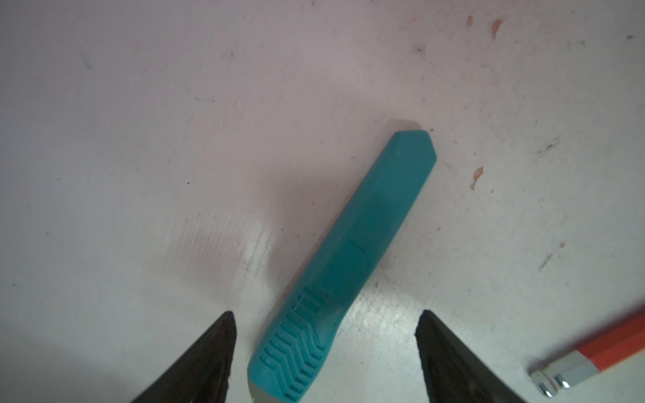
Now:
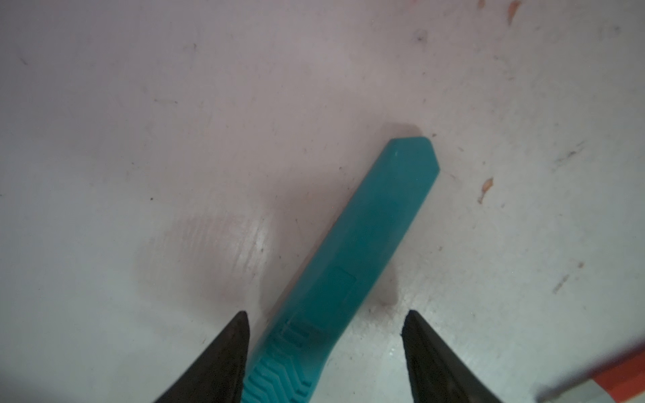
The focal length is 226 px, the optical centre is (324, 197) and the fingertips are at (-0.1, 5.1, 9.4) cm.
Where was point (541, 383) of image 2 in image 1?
[531, 354]
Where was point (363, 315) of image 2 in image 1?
[370, 288]
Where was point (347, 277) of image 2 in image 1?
[358, 250]
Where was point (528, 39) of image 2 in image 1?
[509, 51]
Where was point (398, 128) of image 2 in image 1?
[401, 123]
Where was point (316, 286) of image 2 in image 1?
[331, 258]
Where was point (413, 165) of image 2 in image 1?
[413, 155]
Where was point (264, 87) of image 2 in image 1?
[288, 88]
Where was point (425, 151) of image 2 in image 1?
[424, 143]
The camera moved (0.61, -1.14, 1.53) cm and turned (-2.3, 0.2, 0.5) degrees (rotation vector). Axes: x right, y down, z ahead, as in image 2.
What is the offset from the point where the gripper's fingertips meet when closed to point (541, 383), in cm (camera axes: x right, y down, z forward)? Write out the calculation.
Match in image 1: (531, 354)
Lens distortion: small
With the camera's turn undone = (531, 354) rotated by (2.3, -0.2, -0.5) degrees = (525, 339)
Disparity in y = 339 - 383 = -44 px
Pixels from centre = 339 - 197 = 142 px
Depth = (focal length * move down - pixels from centre * move ahead) / disparity = (226 * (-1.14) - 142 * 1.53) / (-44) = (-257.64 - 217.26) / (-44) = -474.9 / (-44) = 10.8 cm
Right of the camera: about 10.4 cm
Down from the camera: about 8.3 cm
From the fingertips = (right, down, depth) - fingertips = (10.4, 8.3, 10.8) - (-0.1, 5.1, 9.4) = (10.5, 3.2, 1.4) cm
Between the fingers? no
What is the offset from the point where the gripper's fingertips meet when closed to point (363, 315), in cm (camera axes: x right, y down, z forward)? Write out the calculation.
Match in image 1: (370, 288)
Lens distortion: small
With the camera's turn undone = (370, 288) rotated by (2.3, -0.2, -0.5) degrees = (369, 277)
Disparity in y = 277 - 315 = -38 px
Pixels from centre = 277 - 197 = 80 px
Depth = (focal length * move down - pixels from centre * move ahead) / disparity = (226 * (-1.14) - 80 * 1.53) / (-38) = (-257.64 - 122.4) / (-38) = -380.04 / (-38) = 10.0 cm
Right of the camera: about 1.7 cm
Down from the camera: about 4.9 cm
From the fingertips = (right, down, depth) - fingertips = (1.7, 4.9, 10.0) - (-0.1, 5.1, 9.4) = (1.8, -0.2, 0.6) cm
Between the fingers? maybe
